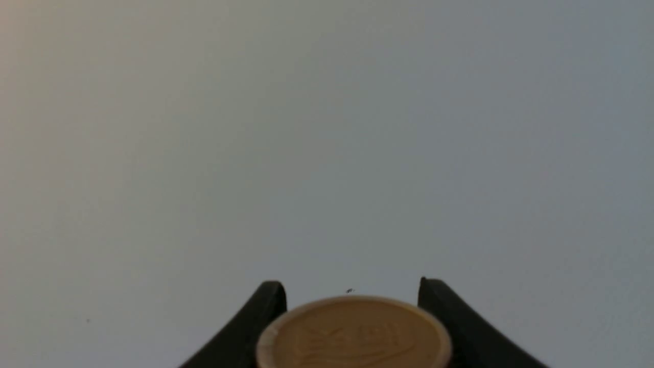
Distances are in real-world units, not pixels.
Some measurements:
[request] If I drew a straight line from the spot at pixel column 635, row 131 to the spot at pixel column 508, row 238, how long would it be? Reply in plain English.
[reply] Between the spot at pixel column 635, row 131 and the spot at pixel column 508, row 238, the distance is 92 mm.
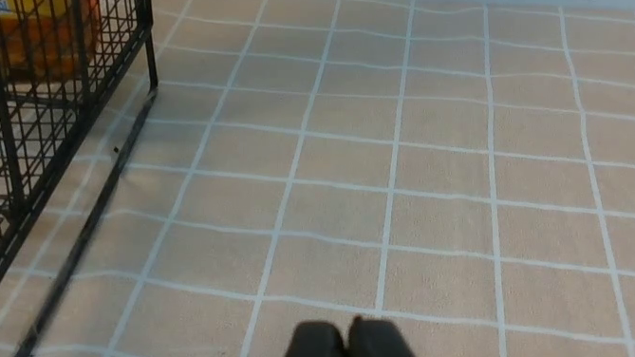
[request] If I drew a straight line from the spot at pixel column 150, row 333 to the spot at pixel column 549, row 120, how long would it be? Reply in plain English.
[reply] Between the spot at pixel column 150, row 333 and the spot at pixel column 549, row 120, the distance is 322 mm.
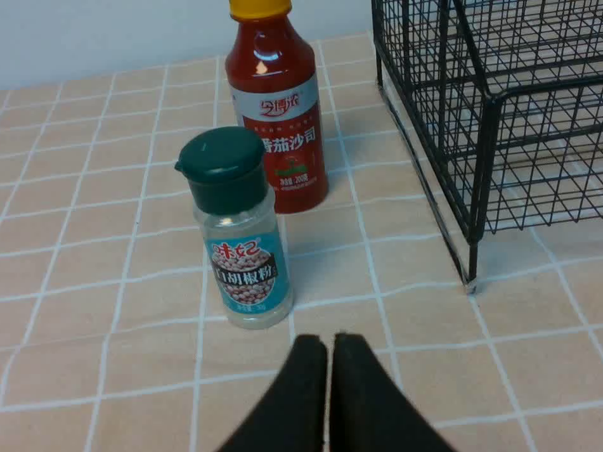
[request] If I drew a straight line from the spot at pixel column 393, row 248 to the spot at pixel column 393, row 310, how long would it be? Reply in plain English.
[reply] Between the spot at pixel column 393, row 248 and the spot at pixel column 393, row 310, the distance is 47 mm.
